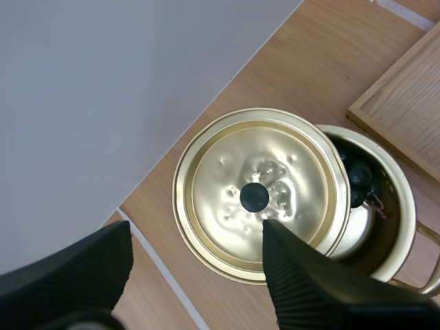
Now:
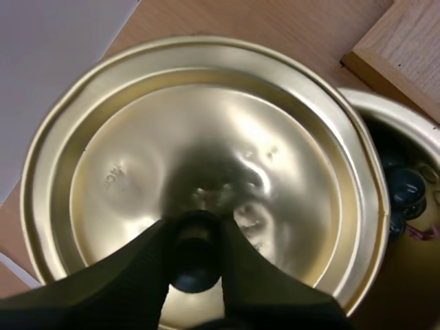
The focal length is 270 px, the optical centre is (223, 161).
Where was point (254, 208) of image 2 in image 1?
[282, 179]
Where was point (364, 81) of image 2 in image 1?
[360, 127]
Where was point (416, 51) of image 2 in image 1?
[390, 111]
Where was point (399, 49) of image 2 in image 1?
[380, 109]
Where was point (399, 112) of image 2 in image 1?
[357, 137]
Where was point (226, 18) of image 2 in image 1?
[280, 90]
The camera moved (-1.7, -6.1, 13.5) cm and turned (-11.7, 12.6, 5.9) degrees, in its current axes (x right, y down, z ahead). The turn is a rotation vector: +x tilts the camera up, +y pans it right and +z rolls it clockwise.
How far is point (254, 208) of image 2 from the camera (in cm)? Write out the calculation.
Same point in image 1: (282, 179)
Lens distortion: small
Corrected for the turn = (282, 179) rotated by (11.7, -12.6, -5.9) degrees = (221, 121)
Disparity in y = 121 - 208 = -87 px
Pixels from centre = 121 - 161 = -40 px
Depth = (focal length · move down - pixels from centre · move ahead) / disparity = (270 · (-6.1) - (-40) · 13.5) / (-87) = (-1647 - (-540)) / (-87) = -1107 / (-87) = 12.7 cm
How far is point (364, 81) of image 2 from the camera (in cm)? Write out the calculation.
Same point in image 1: (360, 127)
Lens distortion: small
Corrected for the turn = (360, 127) rotated by (11.7, -12.6, -5.9) degrees = (290, 63)
Disparity in x = 290 - 364 = -74 px
Pixels from centre = 290 - 223 = 67 px
Depth = (focal length · move right - pixels from centre · move ahead) / disparity = (270 · (-1.7) - 67 · 13.5) / (-74) = (-459 - 904.5) / (-74) = -1363.5 / (-74) = 18.4 cm
